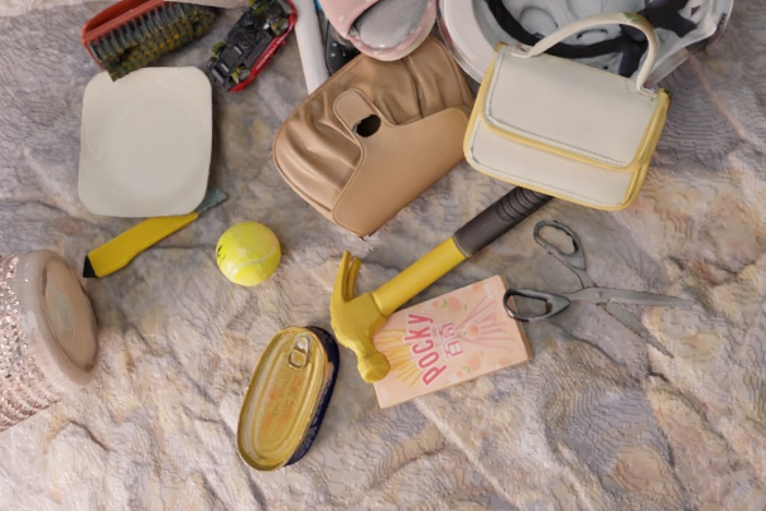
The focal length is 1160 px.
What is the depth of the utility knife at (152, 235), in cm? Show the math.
Opposite edges: (82, 275), (222, 191)
Real span across the line of sight ≈ 17.6 cm
Span in pixels = sqrt((222 - 82)^2 + (275 - 191)^2) = 163 px
Depth = focal length * real span / span in pixels = 1160 * 17.6 / 163 = 125.3 cm
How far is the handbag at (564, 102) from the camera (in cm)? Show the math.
Opposite edges: (470, 112), (668, 111)
Real span across the line of sight ≈ 17.3 cm
Span in pixels = sqrt((668 - 470)^2 + (112 - 111)^2) = 198 px
Depth = focal length * real span / span in pixels = 1160 * 17.3 / 198 = 101.4 cm
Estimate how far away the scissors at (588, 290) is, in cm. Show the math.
Opposite edges: (533, 237), (692, 305)
Real span across the line of sight ≈ 16.1 cm
Span in pixels = sqrt((692 - 533)^2 + (305 - 237)^2) = 173 px
Depth = focal length * real span / span in pixels = 1160 * 16.1 / 173 = 108.0 cm
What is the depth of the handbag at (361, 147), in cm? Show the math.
Opposite edges: (298, 194), (458, 65)
Real span across the line of sight ≈ 20.0 cm
Span in pixels = sqrt((458 - 298)^2 + (194 - 65)^2) = 206 px
Depth = focal length * real span / span in pixels = 1160 * 20.0 / 206 = 112.6 cm
